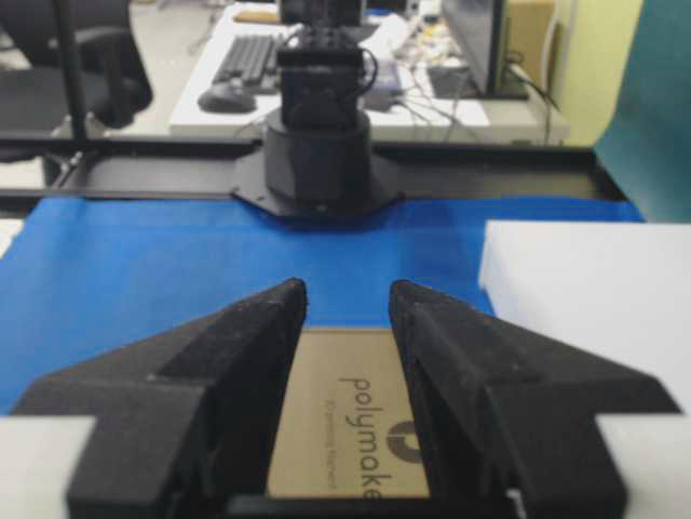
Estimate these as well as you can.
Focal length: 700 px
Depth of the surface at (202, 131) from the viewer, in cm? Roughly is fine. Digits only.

98

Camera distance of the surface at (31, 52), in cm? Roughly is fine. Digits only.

171

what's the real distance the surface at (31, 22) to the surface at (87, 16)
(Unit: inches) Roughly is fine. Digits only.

6

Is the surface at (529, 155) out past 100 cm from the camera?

Nope.

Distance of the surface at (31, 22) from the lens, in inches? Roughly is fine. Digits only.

66

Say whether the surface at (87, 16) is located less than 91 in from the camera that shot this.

Yep.

